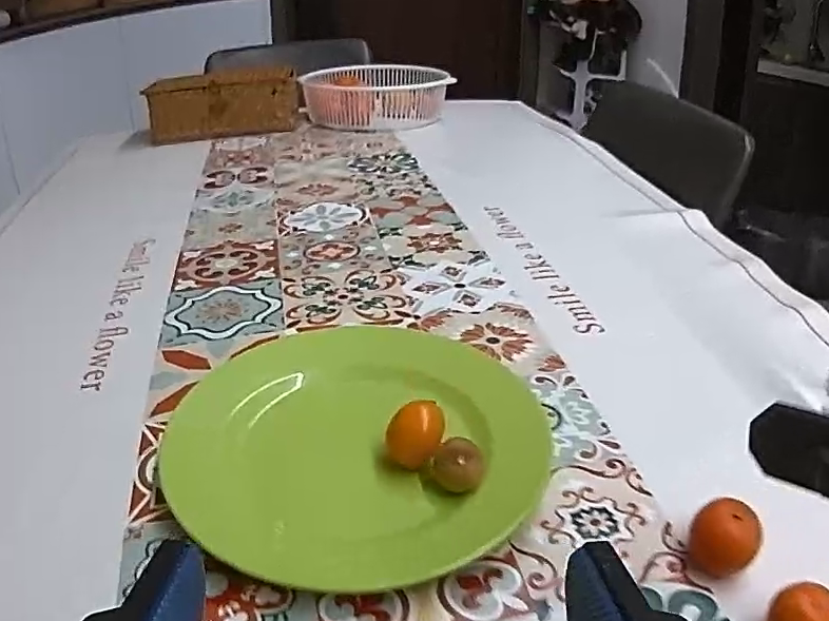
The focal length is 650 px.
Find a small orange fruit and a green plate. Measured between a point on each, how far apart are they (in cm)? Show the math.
Small orange fruit: at (415, 432), depth ≈ 34.7 cm
Green plate: at (288, 490), depth ≈ 34.1 cm
Difference across the image ≈ 7.4 cm
Depth difference = 34.7 - 34.1 = 0.6 cm
Total distance = √(difference across the image² + depth difference²) = √(7.4² + 0.6²) = 7.4 cm
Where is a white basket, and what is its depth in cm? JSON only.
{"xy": [378, 95], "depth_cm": 94.3}
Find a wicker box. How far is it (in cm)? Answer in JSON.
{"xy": [222, 105], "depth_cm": 96.2}
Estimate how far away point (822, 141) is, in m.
1.847
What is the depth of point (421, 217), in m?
0.668
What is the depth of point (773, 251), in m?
1.886
